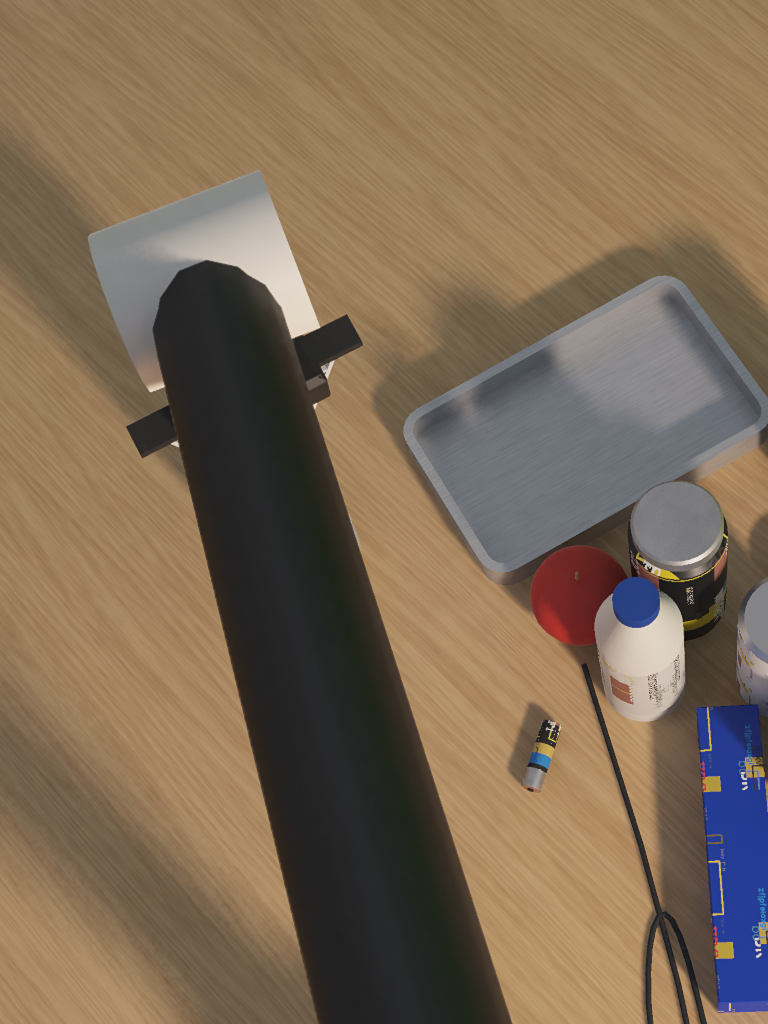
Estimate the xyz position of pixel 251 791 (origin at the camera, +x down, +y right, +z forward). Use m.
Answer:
(0.201, -0.095, 1.409)

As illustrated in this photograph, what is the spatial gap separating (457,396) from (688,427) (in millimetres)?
174

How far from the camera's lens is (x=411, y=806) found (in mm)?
655

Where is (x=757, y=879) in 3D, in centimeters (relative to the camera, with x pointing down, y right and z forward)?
(24.2, 24.6, 129.1)

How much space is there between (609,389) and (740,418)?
0.331 feet

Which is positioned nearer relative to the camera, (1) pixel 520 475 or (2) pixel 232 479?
(2) pixel 232 479

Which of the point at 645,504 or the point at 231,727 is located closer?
the point at 645,504

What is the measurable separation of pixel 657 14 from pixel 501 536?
481mm

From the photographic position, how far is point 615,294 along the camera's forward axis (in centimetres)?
152.3

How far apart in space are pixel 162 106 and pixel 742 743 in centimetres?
73.9

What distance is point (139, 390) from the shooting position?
5.099 ft

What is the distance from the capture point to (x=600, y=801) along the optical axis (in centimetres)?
136.7

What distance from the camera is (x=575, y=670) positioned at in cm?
140.7

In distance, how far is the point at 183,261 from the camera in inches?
34.10

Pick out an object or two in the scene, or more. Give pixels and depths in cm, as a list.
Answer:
- jar [682, 551]: 127.3 cm
- bottle [641, 650]: 126.7 cm

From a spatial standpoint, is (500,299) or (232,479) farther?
(500,299)

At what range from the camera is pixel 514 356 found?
58.48 inches

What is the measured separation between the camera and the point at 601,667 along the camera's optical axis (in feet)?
4.382
